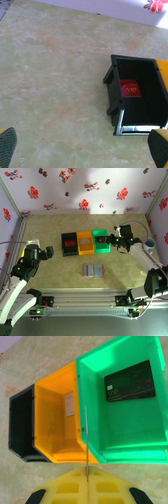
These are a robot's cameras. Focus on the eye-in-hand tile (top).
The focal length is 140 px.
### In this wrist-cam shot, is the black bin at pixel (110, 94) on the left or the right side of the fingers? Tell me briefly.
right

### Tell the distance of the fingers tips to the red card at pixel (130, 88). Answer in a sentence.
That's about 317 millimetres.

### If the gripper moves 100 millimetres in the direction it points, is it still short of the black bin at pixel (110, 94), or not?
yes

